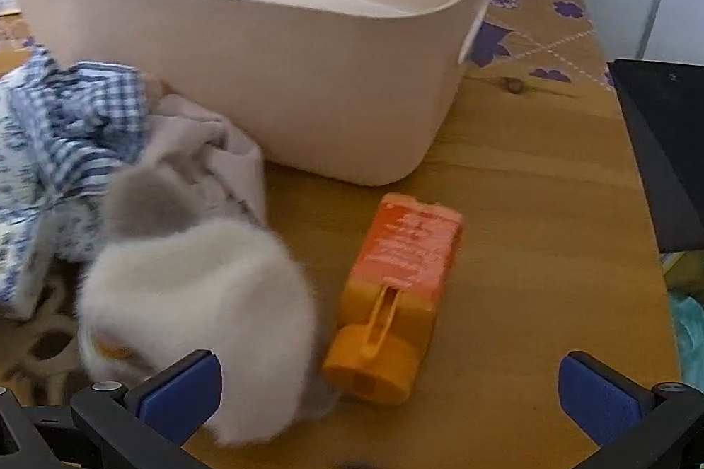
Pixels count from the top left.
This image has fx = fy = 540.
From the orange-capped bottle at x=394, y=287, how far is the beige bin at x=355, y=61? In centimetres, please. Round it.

8 centimetres

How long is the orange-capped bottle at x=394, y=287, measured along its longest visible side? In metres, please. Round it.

0.08 metres

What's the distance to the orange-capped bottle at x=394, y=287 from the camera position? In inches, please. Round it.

7 inches

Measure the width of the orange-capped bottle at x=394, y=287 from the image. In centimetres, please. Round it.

3 centimetres

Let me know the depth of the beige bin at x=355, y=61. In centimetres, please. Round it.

19 centimetres

